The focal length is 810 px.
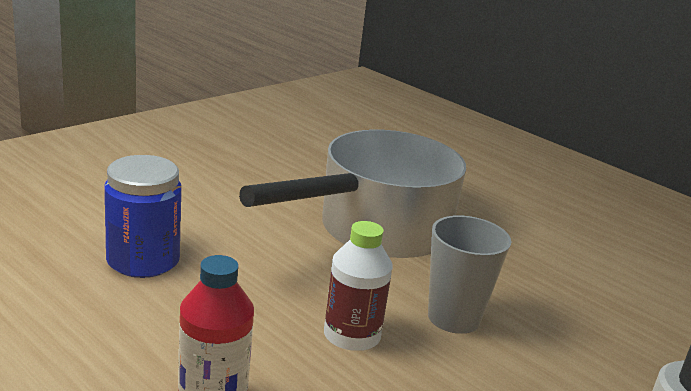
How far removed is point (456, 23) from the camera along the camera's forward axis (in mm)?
1441

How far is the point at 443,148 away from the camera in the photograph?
1.042 m

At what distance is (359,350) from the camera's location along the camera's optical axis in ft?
2.591

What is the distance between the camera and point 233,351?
0.652m

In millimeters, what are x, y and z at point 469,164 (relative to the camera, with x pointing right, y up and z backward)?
(189, 47, -1238)

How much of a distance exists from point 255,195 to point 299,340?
0.149m

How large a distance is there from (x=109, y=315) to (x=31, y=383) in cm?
11.5

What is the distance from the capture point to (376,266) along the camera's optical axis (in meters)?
0.757

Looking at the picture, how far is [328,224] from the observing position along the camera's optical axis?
993mm

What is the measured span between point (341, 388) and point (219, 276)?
0.592 feet

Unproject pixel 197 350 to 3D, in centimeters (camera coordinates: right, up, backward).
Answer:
(-11.9, -12.5, -64.8)

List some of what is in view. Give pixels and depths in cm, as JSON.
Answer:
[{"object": "jar", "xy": [142, 215], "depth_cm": 82.0}, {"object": "pot", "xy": [377, 199], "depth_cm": 92.7}, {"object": "bottle", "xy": [215, 343], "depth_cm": 64.2}]

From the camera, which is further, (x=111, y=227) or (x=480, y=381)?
(x=111, y=227)

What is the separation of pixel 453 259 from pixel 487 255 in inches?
1.30

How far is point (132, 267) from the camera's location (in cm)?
84.6

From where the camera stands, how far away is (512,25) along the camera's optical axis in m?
1.363
